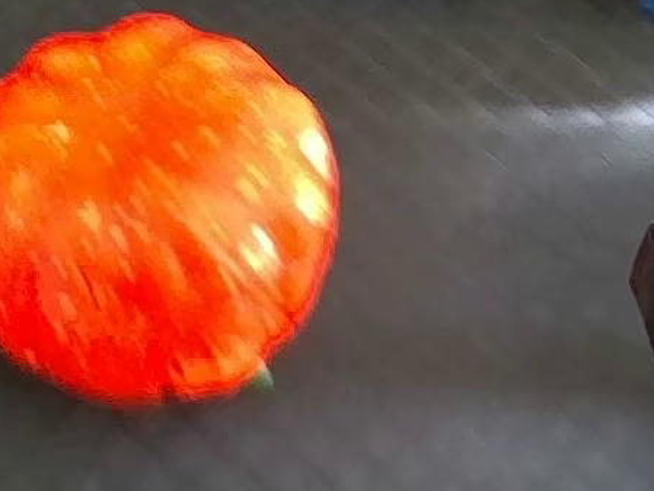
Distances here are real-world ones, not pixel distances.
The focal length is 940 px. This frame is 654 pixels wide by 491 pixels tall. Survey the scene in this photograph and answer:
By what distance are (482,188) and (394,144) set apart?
2.5 cm

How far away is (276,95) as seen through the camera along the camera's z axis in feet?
0.61

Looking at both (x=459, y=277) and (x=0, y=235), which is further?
(x=459, y=277)

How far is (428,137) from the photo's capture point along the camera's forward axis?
0.816 ft

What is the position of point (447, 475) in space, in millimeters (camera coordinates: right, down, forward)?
(26, 52, 220)

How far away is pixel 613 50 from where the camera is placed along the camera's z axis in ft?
0.89

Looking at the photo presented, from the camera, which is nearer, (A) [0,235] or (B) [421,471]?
(A) [0,235]

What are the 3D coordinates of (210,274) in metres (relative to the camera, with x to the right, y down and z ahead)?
(-0.021, 0.005, 0.165)

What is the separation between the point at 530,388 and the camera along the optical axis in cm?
23.1

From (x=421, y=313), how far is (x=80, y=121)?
99 mm

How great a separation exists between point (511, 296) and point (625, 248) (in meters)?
0.03

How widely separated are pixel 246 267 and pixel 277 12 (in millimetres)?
106

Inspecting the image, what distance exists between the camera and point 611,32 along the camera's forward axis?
10.76 inches

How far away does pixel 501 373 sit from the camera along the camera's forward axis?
0.23 meters

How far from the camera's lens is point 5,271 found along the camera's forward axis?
159 millimetres

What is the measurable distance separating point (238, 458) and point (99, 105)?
85 millimetres

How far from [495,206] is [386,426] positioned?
6.4cm

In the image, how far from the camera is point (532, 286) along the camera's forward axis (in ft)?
0.79

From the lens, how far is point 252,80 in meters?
0.18

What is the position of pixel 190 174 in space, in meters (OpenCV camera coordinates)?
(-0.025, -0.013, 0.166)
